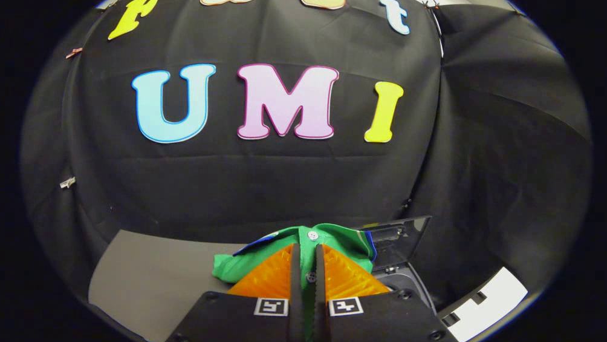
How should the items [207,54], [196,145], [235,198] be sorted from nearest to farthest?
1. [207,54]
2. [196,145]
3. [235,198]

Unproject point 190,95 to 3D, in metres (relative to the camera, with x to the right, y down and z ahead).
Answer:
(-0.394, -0.295, 0.561)

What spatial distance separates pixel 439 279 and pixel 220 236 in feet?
4.11

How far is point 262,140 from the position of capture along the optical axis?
705mm

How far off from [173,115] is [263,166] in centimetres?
41.3

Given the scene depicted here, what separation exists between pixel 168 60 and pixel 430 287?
1.84 m

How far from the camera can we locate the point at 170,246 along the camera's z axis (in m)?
0.39

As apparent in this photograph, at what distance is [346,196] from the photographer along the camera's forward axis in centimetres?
90.7

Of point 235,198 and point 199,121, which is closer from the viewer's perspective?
point 199,121

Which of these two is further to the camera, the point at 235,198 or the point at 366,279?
the point at 235,198

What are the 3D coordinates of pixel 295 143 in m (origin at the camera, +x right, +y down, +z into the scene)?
(-0.029, -0.118, 0.743)

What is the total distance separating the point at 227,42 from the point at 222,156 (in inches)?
19.00

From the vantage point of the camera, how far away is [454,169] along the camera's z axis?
30.68 inches

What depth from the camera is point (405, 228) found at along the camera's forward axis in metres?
0.44

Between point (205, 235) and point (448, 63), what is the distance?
1.58m

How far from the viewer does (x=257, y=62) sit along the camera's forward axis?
0.57 m

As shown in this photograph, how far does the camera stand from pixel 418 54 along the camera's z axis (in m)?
0.67

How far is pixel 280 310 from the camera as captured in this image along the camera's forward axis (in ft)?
0.20

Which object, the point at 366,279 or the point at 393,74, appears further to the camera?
the point at 393,74

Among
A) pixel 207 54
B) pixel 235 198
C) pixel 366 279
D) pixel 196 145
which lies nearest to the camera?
pixel 366 279

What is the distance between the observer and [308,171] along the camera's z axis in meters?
0.81

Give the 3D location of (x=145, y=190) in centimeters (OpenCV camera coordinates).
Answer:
(-68.5, 10.3, 65.2)

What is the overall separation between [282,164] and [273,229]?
0.37m
